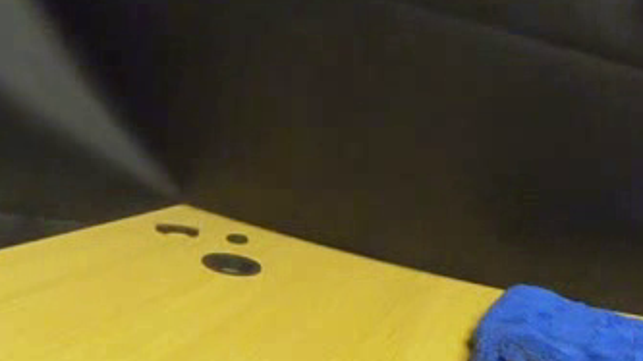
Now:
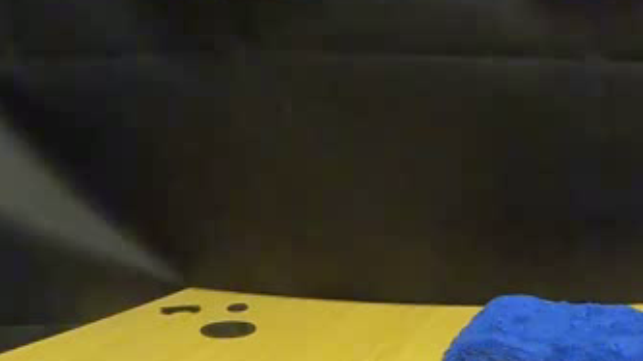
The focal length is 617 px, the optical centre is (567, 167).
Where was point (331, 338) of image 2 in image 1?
[341, 296]
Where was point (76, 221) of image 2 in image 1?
[83, 116]
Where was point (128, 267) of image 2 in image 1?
[125, 173]
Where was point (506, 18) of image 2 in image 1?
[602, 17]
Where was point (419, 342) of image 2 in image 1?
[435, 317]
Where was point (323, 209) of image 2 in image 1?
[357, 161]
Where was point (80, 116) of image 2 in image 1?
[119, 8]
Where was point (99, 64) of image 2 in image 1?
out of view
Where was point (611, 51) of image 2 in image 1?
out of view
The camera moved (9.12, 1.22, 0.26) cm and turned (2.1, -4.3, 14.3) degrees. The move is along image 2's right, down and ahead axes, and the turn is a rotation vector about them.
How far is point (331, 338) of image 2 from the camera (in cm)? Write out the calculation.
Same point in image 1: (341, 296)
Lens distortion: too large to triangulate
Estimated depth ~ 50.2 cm
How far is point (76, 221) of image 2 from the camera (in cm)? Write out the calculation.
Same point in image 1: (83, 116)
Lens distortion: too large to triangulate
Estimated depth ~ 54.6 cm
